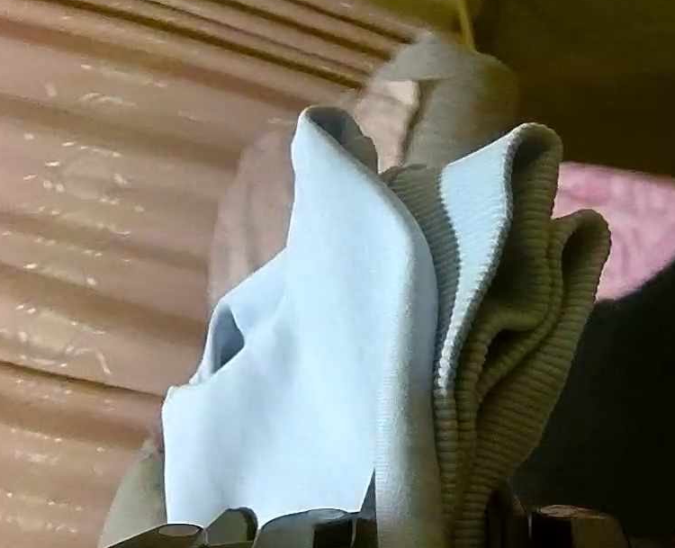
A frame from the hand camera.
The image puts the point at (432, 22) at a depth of 1.8 metres.
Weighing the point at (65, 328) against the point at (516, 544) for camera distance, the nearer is the point at (516, 544).
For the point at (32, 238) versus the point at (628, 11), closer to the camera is the point at (628, 11).
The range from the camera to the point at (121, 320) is 1.7 metres.
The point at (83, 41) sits 1.5 metres from the camera.
